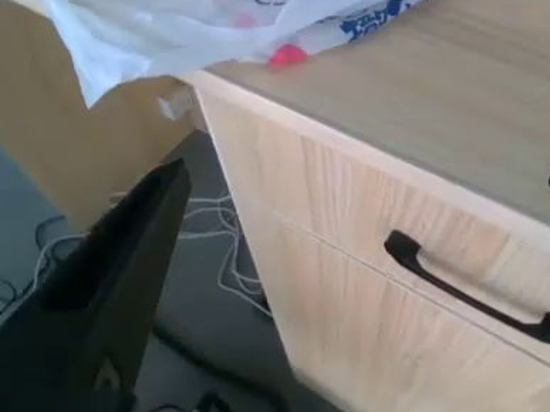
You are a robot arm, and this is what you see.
<question>Give me the depth of the bag seen at (x=171, y=7). A rough figure will do.</question>
<answer>~28 cm</answer>
<question>In this photo, does the point at (x=252, y=30) lie less than 60 cm from the point the shot was taken from? True or false?</question>
<answer>True</answer>
<question>How much extra depth does the point at (x=273, y=334) have over the point at (x=449, y=228)? A rough figure will do.</question>
<answer>~91 cm</answer>
<question>How far into the scene is the point at (x=510, y=343), counting from the camera? A rough figure will do.</question>
<answer>~37 cm</answer>
